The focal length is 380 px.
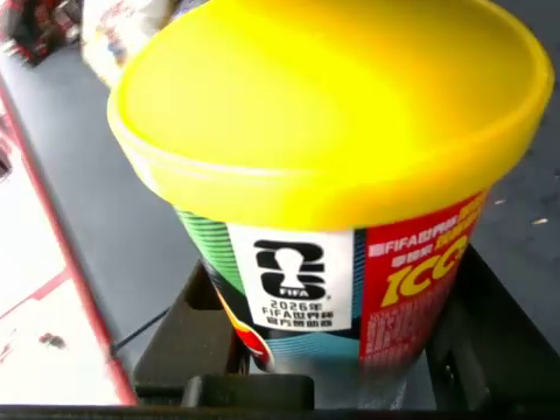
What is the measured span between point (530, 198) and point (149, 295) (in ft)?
0.960

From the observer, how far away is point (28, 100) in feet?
2.034

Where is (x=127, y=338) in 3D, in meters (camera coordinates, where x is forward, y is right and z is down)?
(0.294, -0.114, 0.098)

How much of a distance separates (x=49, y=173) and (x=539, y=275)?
510 millimetres

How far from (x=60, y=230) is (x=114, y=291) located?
0.117m

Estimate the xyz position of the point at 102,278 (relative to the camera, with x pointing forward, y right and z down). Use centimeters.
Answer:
(34.0, -15.4, 6.0)

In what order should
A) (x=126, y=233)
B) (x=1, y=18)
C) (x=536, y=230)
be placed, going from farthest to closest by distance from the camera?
(x=1, y=18) → (x=126, y=233) → (x=536, y=230)

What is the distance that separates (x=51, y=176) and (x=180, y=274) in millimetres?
248

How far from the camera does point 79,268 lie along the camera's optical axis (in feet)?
1.163

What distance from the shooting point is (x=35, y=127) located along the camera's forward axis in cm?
55.4

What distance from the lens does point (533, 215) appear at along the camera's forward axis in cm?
25.5

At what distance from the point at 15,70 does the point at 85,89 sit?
0.738 feet

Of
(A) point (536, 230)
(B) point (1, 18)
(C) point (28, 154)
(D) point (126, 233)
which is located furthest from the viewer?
(B) point (1, 18)

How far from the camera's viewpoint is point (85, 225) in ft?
1.286

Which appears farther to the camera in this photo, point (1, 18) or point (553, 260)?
point (1, 18)

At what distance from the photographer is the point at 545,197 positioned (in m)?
0.240

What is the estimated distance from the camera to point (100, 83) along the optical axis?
607 millimetres

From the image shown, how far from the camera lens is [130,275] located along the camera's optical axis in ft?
1.099

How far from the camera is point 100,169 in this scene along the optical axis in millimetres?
452

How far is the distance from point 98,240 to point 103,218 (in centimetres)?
3.0

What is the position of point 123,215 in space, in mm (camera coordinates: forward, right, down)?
(391, -156, 6)

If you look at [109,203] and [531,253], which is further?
[109,203]
